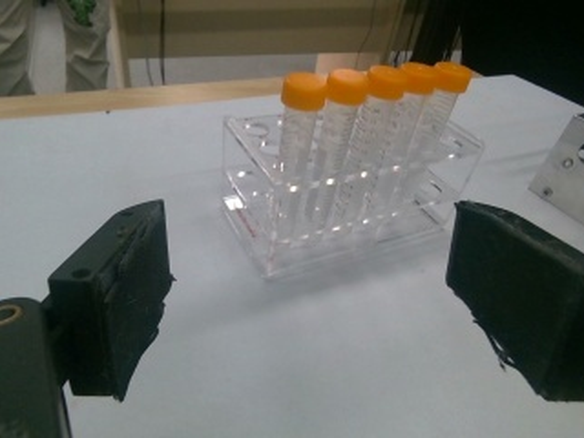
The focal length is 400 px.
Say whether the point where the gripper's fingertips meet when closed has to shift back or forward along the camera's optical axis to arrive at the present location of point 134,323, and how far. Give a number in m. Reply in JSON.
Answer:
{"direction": "back", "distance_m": 0.040}

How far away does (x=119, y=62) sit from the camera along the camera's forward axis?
4.779 ft

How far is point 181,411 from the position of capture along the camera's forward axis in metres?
0.18

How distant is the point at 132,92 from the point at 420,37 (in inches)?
54.17

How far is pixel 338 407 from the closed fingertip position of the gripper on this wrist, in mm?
117

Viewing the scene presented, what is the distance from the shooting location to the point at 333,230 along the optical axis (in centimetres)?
25.7

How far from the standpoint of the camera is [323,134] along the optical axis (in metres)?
0.21

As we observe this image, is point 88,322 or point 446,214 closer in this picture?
point 88,322

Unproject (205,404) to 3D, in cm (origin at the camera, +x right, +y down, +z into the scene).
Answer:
(-4.1, 8.7, 18.4)

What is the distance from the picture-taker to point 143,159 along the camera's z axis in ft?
1.09

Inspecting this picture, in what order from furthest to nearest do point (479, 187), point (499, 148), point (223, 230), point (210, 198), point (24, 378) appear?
point (499, 148)
point (479, 187)
point (210, 198)
point (223, 230)
point (24, 378)

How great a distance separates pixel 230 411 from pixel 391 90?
175mm

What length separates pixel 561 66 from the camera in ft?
3.78

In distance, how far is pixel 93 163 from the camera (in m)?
0.32

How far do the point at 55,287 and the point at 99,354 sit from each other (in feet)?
0.04

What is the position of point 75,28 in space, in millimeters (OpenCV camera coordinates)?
(-647, -571, 1139)

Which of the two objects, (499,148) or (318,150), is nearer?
(318,150)

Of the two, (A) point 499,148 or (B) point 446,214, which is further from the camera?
(A) point 499,148

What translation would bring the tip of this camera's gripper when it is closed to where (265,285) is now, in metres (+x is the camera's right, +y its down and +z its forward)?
(-0.019, 0.034, 0.131)

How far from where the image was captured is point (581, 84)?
1113 mm

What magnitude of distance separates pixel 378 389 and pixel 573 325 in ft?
0.49

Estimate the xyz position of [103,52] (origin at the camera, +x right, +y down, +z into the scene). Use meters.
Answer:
(-0.604, -0.534, 1.225)

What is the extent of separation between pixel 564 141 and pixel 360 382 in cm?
27.6

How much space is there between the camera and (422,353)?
0.736ft

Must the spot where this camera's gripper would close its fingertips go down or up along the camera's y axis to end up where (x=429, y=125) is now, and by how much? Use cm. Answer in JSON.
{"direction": "up", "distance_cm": 6.4}

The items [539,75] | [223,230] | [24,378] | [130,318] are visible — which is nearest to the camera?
[24,378]

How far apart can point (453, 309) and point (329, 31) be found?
1.67m
